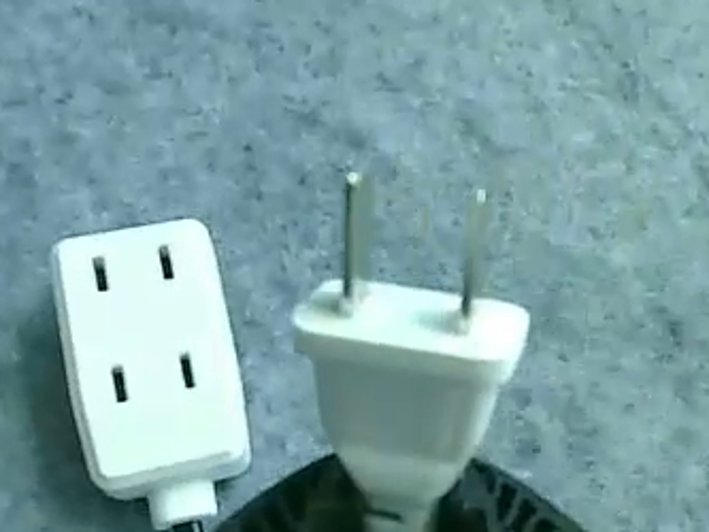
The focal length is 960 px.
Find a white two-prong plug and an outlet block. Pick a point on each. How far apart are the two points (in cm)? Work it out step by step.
White two-prong plug: at (407, 360), depth ≈ 10.0 cm
Outlet block: at (143, 352), depth ≈ 17.3 cm
Offset in the image plane ≈ 5.3 cm
Depth offset = 17.3 − 10.0 = 7.3 cm
Distance = √(offset in the image plane² + depth offset²) = √(5.3² + 7.3²) = 9.0 cm
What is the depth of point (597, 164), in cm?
22.2
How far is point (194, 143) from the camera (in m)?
0.21
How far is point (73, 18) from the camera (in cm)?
21.2
